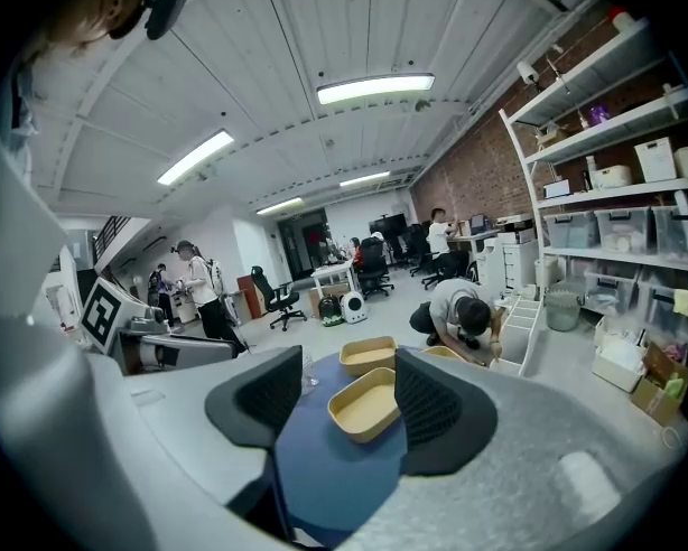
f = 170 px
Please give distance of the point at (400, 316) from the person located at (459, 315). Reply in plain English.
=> From the point at (400, 316) to the person located at (459, 315) it is 1.282 m.
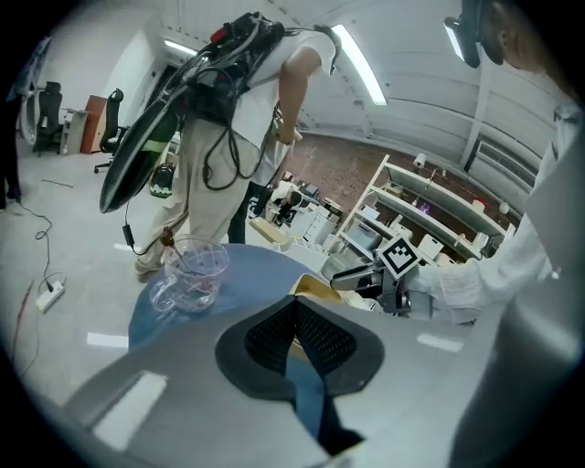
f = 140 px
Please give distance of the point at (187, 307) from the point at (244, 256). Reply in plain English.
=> From the point at (187, 307) to the point at (244, 256) it is 0.205 m.
